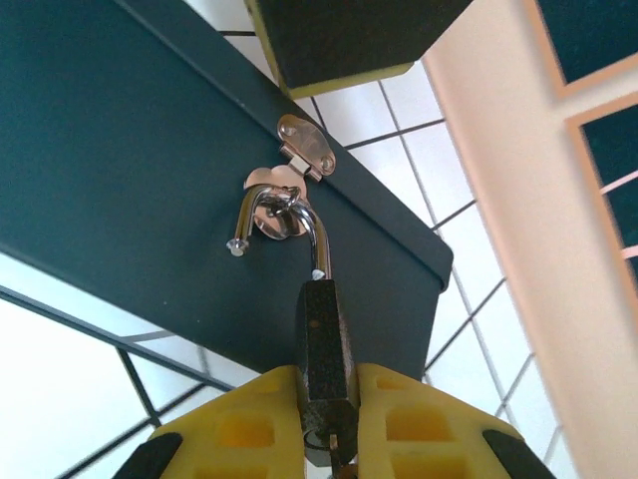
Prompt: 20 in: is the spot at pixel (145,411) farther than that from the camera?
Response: Nope.

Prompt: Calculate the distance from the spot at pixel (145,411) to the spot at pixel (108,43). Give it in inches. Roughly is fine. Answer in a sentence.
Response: The direct distance between the spot at pixel (145,411) and the spot at pixel (108,43) works out to 6 in.

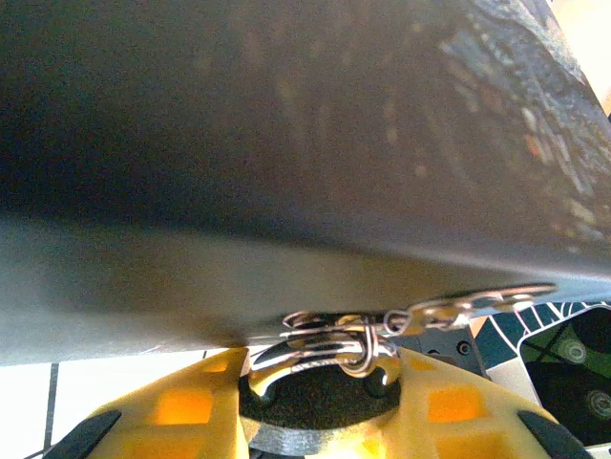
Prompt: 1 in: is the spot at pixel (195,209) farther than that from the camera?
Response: Yep.

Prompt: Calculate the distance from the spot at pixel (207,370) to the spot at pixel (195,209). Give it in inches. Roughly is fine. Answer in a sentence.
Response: The direct distance between the spot at pixel (207,370) and the spot at pixel (195,209) works out to 2 in.

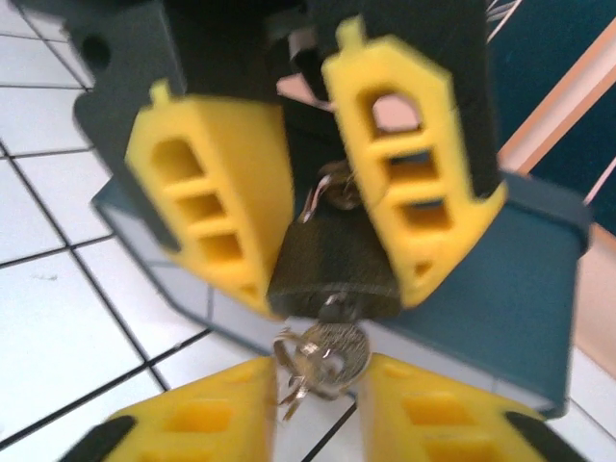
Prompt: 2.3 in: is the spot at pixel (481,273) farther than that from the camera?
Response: Yep.

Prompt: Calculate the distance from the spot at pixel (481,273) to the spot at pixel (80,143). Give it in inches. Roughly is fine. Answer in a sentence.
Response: The direct distance between the spot at pixel (481,273) and the spot at pixel (80,143) works out to 13 in.

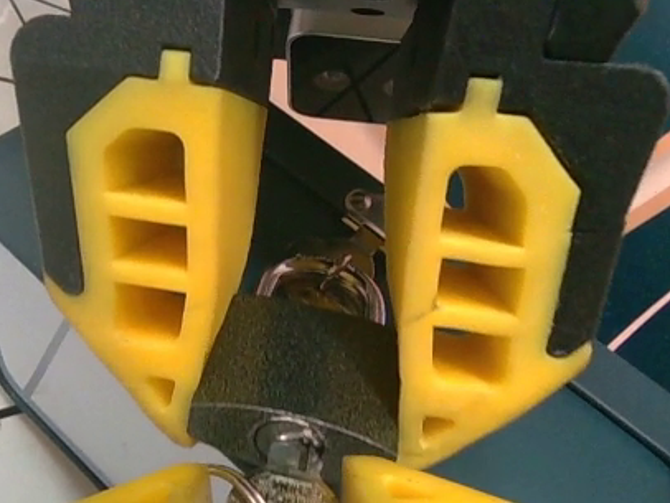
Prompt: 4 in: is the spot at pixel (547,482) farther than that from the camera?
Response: Yep.

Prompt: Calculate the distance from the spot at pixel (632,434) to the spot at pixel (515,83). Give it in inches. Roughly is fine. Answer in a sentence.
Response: The direct distance between the spot at pixel (632,434) and the spot at pixel (515,83) works out to 4 in.

